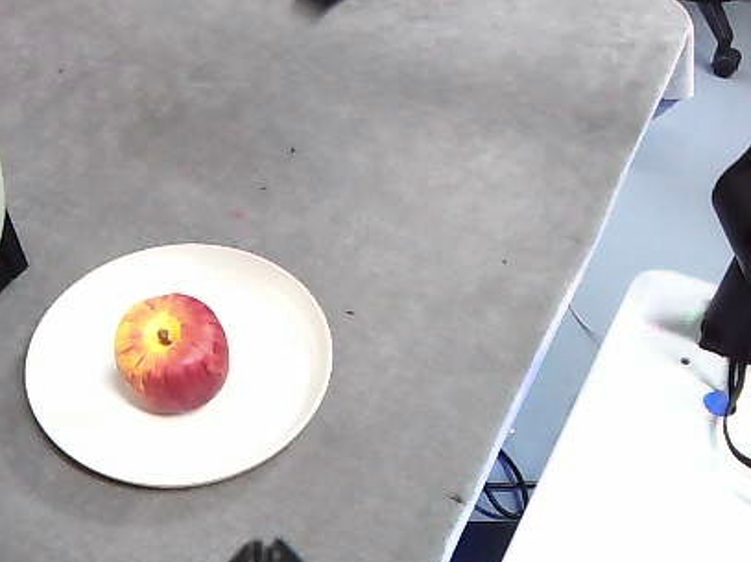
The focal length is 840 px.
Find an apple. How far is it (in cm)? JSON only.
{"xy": [170, 338], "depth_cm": 50.2}
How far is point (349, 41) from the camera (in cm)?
77.9
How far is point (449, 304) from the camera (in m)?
0.592
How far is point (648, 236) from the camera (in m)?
1.824
